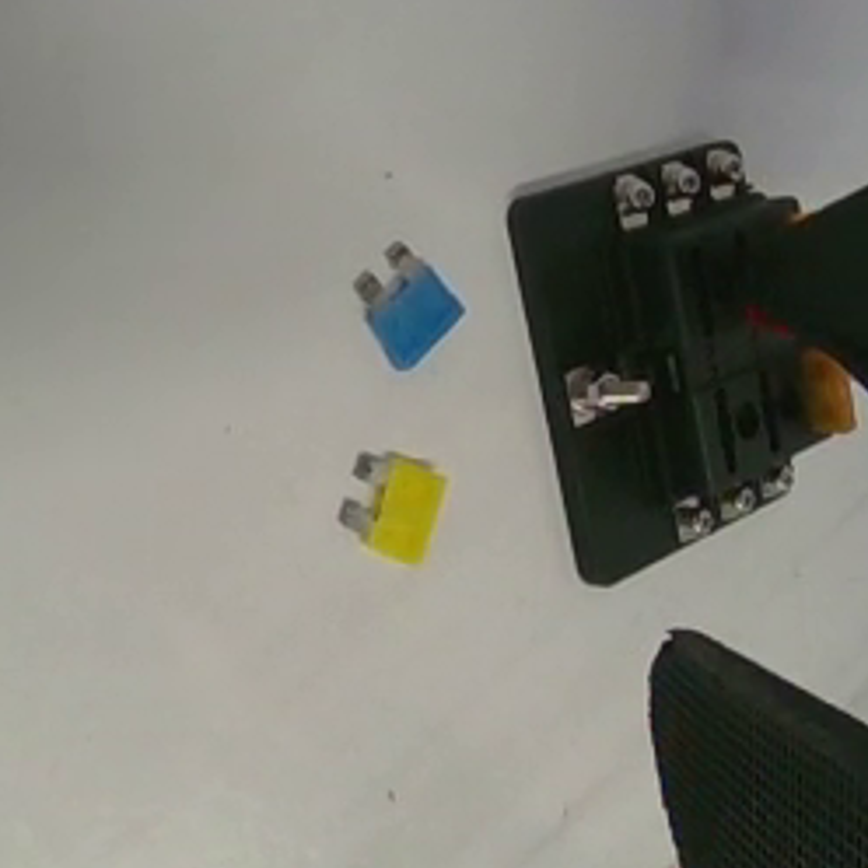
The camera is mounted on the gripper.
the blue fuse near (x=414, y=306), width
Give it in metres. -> Probably around 0.019 m.
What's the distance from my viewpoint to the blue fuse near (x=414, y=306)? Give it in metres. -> 0.268 m or so.
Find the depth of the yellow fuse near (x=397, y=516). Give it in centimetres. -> That's 26.8 cm.
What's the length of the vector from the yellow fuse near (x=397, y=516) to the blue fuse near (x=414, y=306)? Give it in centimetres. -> About 4.1 cm, straight-line.
